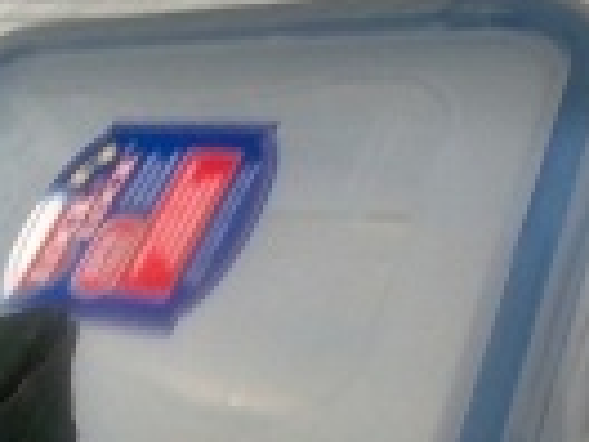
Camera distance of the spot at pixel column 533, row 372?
The camera is separated from the spot at pixel column 533, row 372 by 10.2 cm.
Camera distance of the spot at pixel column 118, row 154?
The camera is separated from the spot at pixel column 118, row 154 by 14.7 cm.
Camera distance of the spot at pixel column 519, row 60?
The camera is separated from the spot at pixel column 519, row 60 by 13.3 cm.
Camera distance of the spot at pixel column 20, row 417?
The camera is separated from the spot at pixel column 20, row 417 by 7.8 cm.
